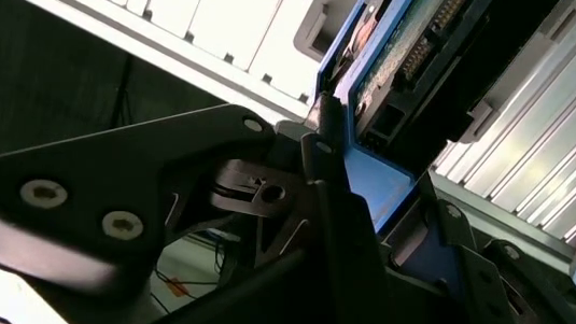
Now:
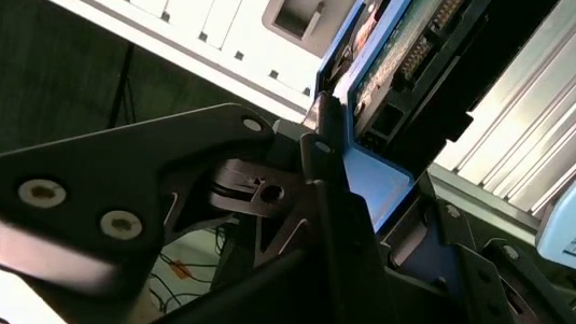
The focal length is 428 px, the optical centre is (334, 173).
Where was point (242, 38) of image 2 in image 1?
[271, 60]
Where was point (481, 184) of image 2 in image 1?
[515, 211]
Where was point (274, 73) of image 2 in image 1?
[302, 97]
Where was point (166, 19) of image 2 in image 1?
[189, 40]
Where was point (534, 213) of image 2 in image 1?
[568, 241]
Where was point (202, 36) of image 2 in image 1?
[228, 57]
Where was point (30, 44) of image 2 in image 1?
[23, 56]
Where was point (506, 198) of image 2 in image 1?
[540, 226]
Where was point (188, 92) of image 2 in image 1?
[188, 103]
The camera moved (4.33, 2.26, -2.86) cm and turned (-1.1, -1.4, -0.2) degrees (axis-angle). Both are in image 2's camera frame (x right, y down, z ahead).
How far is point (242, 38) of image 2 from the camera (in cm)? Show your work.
Match in image 1: (271, 60)
Lens distortion: small
Without the rotation = (271, 60) rotated by (1.1, 1.4, 0.2) degrees = (282, 51)
Shift in x = 282 - 242 = 40 px
Pixels from centre = 282 - 334 = -52 px
Depth = (focal length * move right - pixels from centre * move ahead) / shift = (428 * 4.33 - (-52) * (-2.86)) / 40 = (1853.24 - 148.72) / 40 = 1704.52 / 40 = 42.6 cm
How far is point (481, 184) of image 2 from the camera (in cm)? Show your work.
Match in image 1: (515, 211)
Lens distortion: small
Without the rotation = (515, 211) rotated by (1.1, 1.4, 0.2) degrees = (527, 204)
Shift in x = 527 - 481 = 46 px
Pixels from centre = 527 - 334 = 193 px
Depth = (focal length * move right - pixels from centre * move ahead) / shift = (428 * 4.33 - 193 * (-2.86)) / 46 = (1853.24 - (-551.98)) / 46 = 2405.22 / 46 = 52.3 cm
